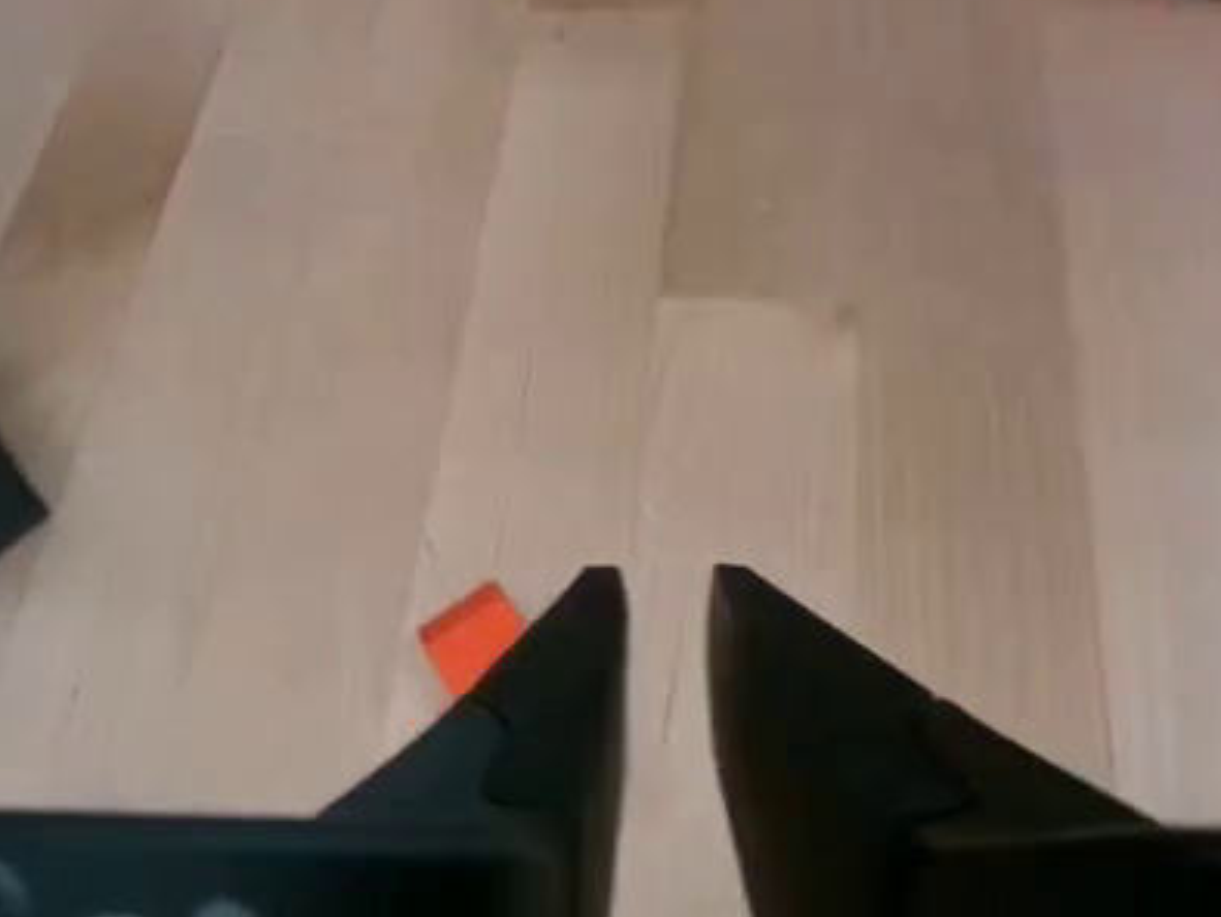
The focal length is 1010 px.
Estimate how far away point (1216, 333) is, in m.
0.222
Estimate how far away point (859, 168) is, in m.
0.255
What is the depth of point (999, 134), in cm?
25.4
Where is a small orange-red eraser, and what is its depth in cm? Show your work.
Position in the image: (472, 633)
Edges: (434, 666), (516, 610)
Apparent size = sqrt((516 - 434)**2 + (666 - 610)**2) = 99 px
Physical size ~ 2.1 cm
Depth = focal length * physical size / apparent size = 1010 * 2.1 / 99 = 21.4 cm
